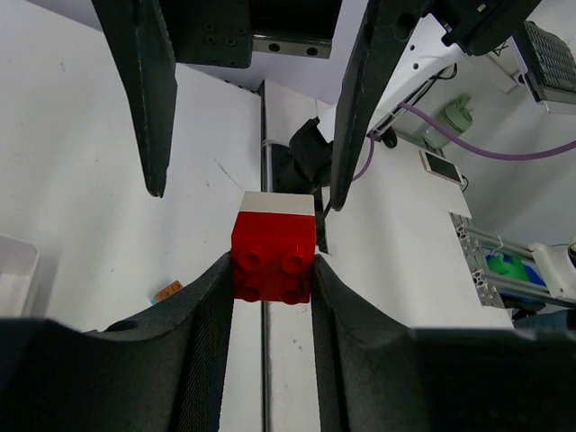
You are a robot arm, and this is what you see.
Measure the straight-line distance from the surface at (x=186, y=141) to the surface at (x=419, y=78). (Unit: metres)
0.363m.

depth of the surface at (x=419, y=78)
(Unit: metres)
0.423m.

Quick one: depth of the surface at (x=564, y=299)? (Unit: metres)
0.868m.

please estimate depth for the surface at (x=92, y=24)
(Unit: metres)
0.632m.

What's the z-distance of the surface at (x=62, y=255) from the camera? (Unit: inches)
15.8in.

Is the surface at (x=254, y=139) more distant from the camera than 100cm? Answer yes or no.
No.

